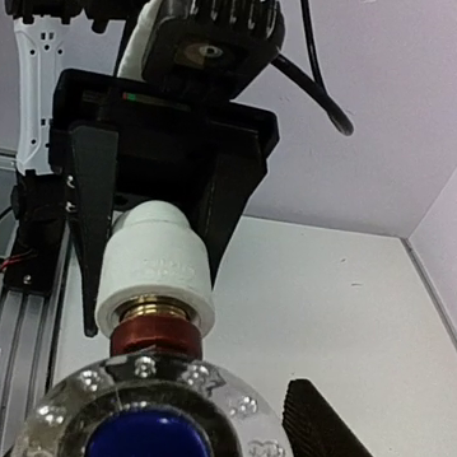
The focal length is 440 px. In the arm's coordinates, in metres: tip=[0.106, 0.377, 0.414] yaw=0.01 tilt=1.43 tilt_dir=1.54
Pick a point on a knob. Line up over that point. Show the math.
Knob: at (149, 433)
Going straight down, the gripper lands at: (197, 398)
Gap right in the picture ~ -0.014 m
Gap up in the picture ~ -0.017 m
Picture right, in the arm's axes = (cos(yaw), sin(yaw)) = (cos(0.01), sin(0.01)) = (1.000, 0.010)
Picture up, in the arm's axes = (-sin(yaw), cos(yaw)) = (-0.010, 1.000)
Move = gap right * picture right + gap up * picture up = -0.014 * (1.000, 0.010) + (-0.017) * (-0.010, 1.000) = (-0.014, -0.017) m
Target = tip + move = (0.106, 0.377) + (-0.014, -0.017) = (0.092, 0.360) m
Length of the move = sqrt((-0.014)**2 + (-0.017)**2) = 0.022 m
Already lined up (within 0.02 m)? 0.022 >= 0.02, so no
